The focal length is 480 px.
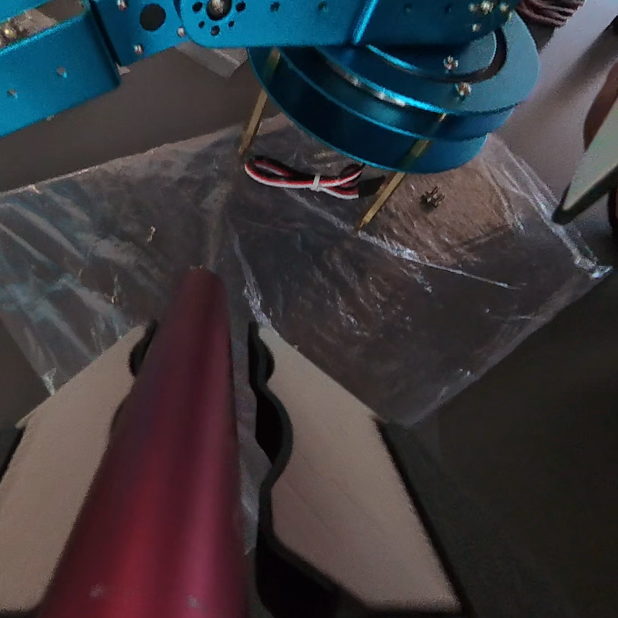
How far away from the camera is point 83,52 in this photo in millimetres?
148

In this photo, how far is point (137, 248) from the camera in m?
0.201

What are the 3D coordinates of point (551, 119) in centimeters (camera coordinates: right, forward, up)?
(15.5, 39.5, 12.2)

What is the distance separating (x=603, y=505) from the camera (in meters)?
0.232

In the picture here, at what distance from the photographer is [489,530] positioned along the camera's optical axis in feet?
0.251

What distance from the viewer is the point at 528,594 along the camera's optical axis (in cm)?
6.7

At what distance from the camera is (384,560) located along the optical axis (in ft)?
0.222

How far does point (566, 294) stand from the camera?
11.74 inches

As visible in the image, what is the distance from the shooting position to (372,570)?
6.6 centimetres

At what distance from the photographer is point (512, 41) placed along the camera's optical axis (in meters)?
0.242

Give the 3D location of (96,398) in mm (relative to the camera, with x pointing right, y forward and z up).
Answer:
(-45, 91, -19)
